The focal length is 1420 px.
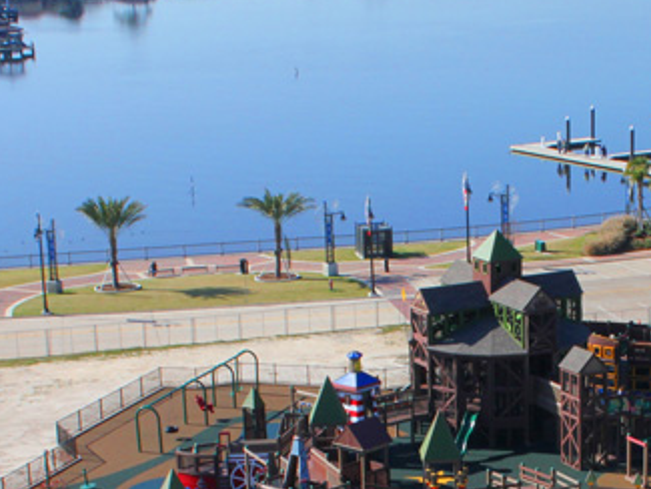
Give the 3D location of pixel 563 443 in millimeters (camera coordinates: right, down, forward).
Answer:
(7952, 6702, 46909)

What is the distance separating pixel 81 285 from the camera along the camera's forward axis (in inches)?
3226

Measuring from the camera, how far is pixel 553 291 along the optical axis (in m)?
50.8

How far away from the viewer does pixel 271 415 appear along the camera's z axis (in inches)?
2066

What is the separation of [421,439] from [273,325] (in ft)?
63.0

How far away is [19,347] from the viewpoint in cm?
6557

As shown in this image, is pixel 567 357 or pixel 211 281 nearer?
pixel 567 357

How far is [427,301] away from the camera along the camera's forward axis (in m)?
49.6

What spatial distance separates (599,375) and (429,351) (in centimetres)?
644

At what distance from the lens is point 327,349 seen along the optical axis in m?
62.3

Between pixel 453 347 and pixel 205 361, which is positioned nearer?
pixel 453 347

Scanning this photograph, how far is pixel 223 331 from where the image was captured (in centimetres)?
6718

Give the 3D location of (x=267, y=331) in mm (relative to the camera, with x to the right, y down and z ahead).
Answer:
(-2642, 4057, 66876)

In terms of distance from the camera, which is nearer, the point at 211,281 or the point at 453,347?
the point at 453,347

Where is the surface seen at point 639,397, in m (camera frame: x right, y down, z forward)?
(10.69, 5.25, 47.47)

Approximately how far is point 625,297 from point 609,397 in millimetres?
24449

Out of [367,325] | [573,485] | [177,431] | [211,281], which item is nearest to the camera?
[573,485]

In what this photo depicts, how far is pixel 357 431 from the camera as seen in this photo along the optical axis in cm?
4452

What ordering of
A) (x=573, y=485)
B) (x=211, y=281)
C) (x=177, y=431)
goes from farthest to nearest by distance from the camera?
(x=211, y=281)
(x=177, y=431)
(x=573, y=485)

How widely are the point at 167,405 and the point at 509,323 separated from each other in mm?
14183

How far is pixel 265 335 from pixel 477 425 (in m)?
19.0

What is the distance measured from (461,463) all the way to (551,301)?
23.7 ft

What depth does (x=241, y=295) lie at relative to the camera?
76070 mm
